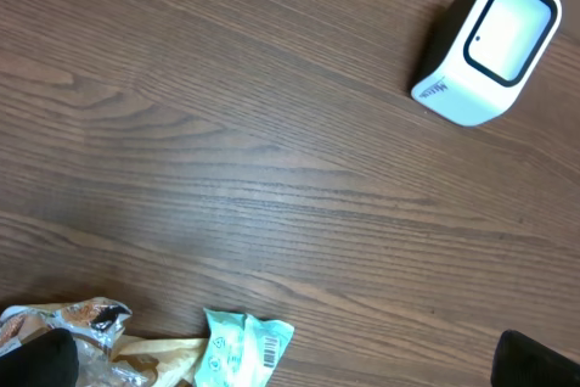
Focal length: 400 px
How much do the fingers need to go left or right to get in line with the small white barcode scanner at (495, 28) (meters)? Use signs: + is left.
-0.199
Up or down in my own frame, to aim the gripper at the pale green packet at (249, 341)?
down
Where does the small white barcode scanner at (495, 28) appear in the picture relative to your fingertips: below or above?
Above.
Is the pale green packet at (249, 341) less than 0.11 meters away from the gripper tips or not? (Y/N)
N.
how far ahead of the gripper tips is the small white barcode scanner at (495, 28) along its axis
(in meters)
0.331
